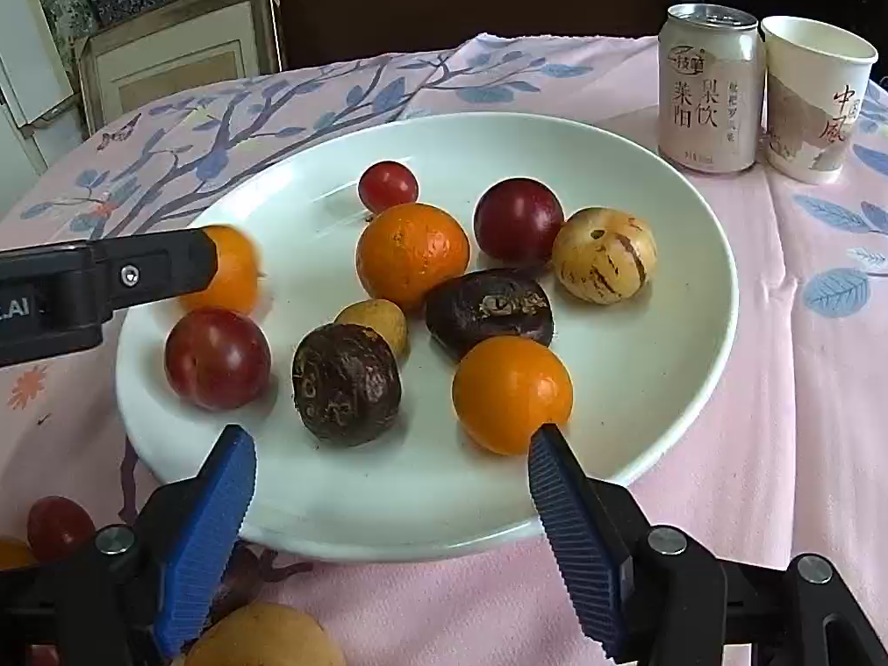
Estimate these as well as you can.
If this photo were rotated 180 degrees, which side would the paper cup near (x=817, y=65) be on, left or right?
Left
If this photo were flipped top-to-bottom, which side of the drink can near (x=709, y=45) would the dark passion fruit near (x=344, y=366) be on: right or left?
Left
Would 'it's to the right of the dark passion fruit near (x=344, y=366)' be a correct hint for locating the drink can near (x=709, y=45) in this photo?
Yes
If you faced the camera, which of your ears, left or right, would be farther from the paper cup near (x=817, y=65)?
Right
